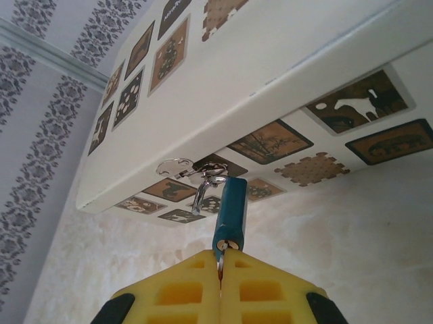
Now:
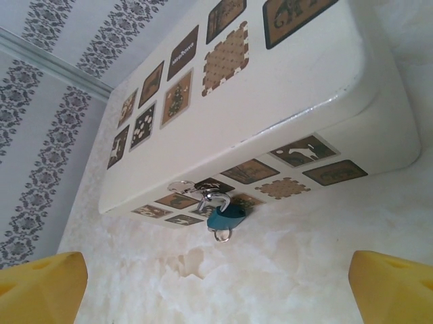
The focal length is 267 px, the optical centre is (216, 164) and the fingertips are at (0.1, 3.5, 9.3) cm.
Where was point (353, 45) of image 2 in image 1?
out of view
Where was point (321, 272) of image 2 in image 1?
[366, 268]
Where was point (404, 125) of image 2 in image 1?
out of view
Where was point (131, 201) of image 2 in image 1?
[112, 190]
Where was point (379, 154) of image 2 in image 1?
out of view
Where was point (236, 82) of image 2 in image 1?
[253, 7]
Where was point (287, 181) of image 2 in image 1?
[320, 158]
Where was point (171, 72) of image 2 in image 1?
[163, 29]
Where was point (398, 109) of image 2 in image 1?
out of view
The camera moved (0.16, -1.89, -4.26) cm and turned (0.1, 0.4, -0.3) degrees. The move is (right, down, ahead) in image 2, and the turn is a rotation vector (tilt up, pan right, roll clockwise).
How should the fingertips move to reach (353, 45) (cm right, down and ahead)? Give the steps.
In image 1: out of view, so can't triangulate
Estimated depth ≈ 9.9 cm
Right of the camera = (x - centre x) · depth / focal length = (353 - 216) · 9.9 / 267 = 5.1 cm
Down from the camera = (y - centre y) · depth / focal length = (45 - 164) · 9.9 / 267 = -4.4 cm
Offset = (right, down, depth) - fingertips = (5.1, -4.4, 9.9) - (0.1, 3.5, 9.3) = (5.0, -7.9, 0.6) cm
Would closing now pinch that exact spot? no
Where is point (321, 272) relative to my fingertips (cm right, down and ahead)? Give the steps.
In image 1: (366, 268)
Lens distortion: small
Corrected for the turn = (366, 268) rotated by (-0.1, -0.4, 0.3) degrees = (363, 269)
Shift in x = 363 - 321 = 42 px
Pixels from centre = 363 - 216 = 147 px
Depth = (focal length · move right - pixels from centre · move ahead) / shift = (267 · 0.16 - 147 · (-4.26)) / 42 = (42.72 - (-626.22)) / 42 = 668.94 / 42 = 15.9 cm
Right of the camera = (x - centre x) · depth / focal length = (321 - 216) · 15.9 / 267 = 6.3 cm
Down from the camera = (y - centre y) · depth / focal length = (272 - 164) · 15.9 / 267 = 6.4 cm
Offset = (right, down, depth) - fingertips = (6.3, 6.4, 15.9) - (0.1, 3.5, 9.3) = (6.2, 2.9, 6.6) cm
Would closing now pinch that exact spot? no
